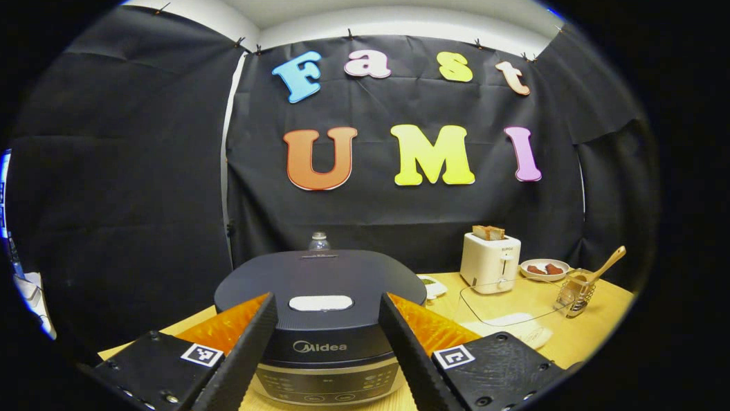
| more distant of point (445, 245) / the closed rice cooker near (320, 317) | point (445, 245) |
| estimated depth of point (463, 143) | 35.5 in |
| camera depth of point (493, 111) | 34.5 in |
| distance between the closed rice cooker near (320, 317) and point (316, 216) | 30.0 in |
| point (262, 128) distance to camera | 35.2 in |
